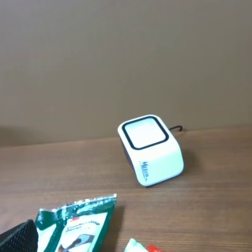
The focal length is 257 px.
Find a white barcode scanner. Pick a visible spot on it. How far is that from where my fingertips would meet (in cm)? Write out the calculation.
Where the fingertips would meet: at (160, 235), depth ≈ 9.5 cm
White barcode scanner: at (150, 150), depth ≈ 44.2 cm
Forward = object depth − fingertip depth = 44.2 − 9.5 = 34.7 cm
Right of the fingertips ≈ -1.8 cm
Down from the fingertips ≈ -2.0 cm
Straight-line distance = √(forward² + right² + down²) = √(34.7² + (-1.8)² + (-2.0)²) = 34.8 cm
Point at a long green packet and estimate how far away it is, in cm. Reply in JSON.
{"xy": [73, 236], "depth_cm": 33.1}
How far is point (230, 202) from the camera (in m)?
0.377
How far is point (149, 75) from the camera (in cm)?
59.4
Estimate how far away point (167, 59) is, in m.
0.569
